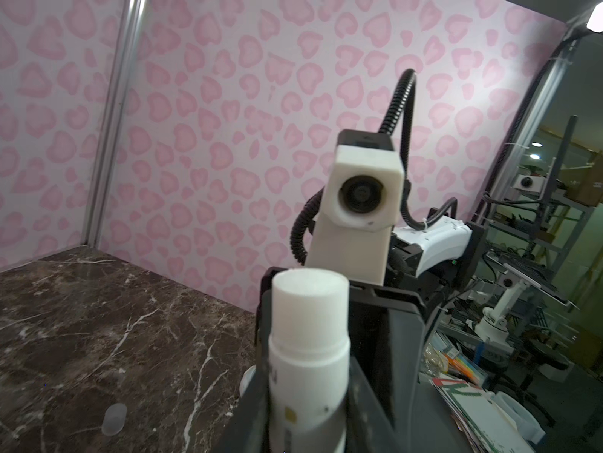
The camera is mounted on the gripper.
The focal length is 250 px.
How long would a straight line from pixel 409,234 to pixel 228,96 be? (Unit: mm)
599 mm

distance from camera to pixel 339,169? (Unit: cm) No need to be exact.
12 cm

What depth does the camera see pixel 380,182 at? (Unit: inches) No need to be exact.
5 in

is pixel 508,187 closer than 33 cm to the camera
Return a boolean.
false

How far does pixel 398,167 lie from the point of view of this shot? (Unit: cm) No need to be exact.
12 cm

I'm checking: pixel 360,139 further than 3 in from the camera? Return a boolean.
true

